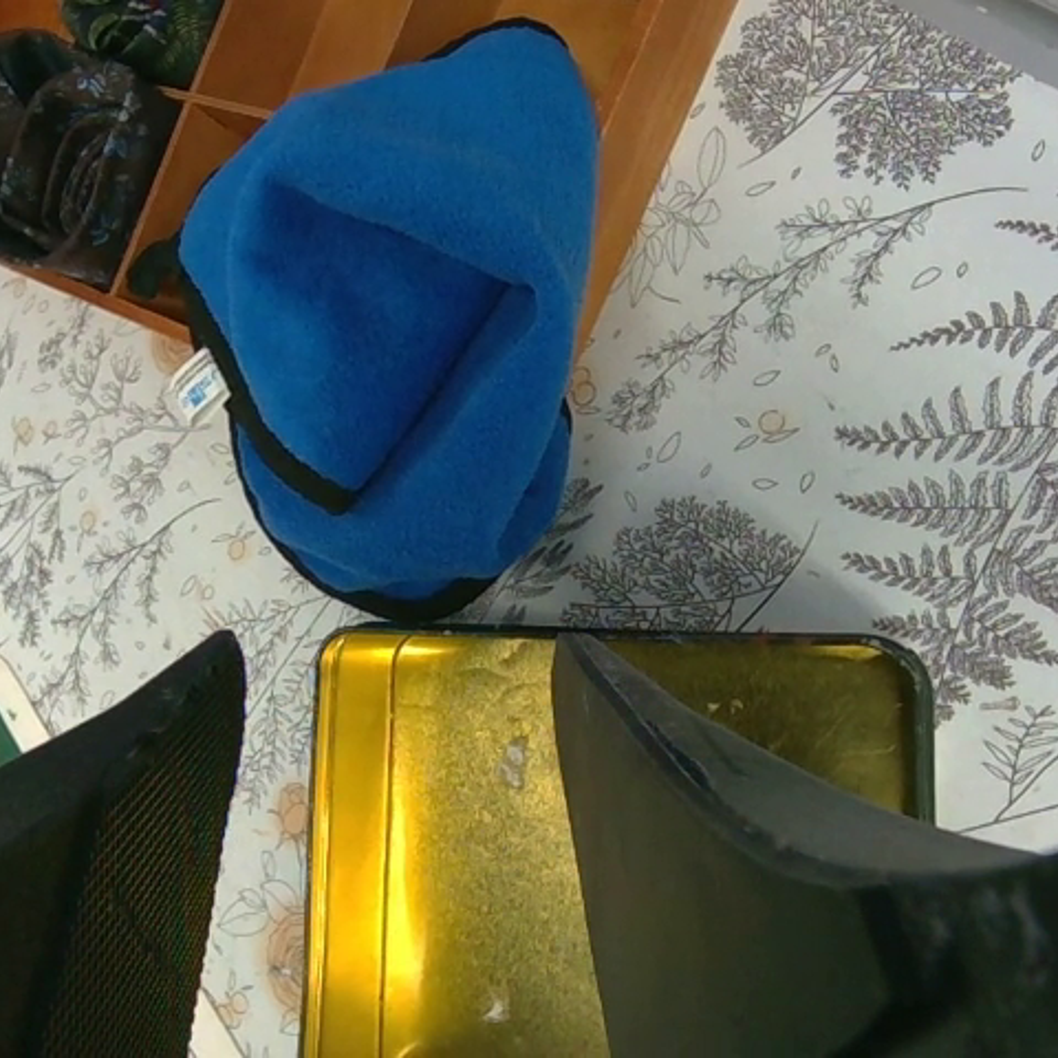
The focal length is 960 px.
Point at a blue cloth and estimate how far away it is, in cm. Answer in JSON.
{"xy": [400, 516], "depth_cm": 26.1}
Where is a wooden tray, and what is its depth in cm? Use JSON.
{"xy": [296, 45], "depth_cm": 38.9}
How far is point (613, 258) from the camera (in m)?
0.319
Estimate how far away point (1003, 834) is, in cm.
25.2
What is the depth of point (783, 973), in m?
0.060
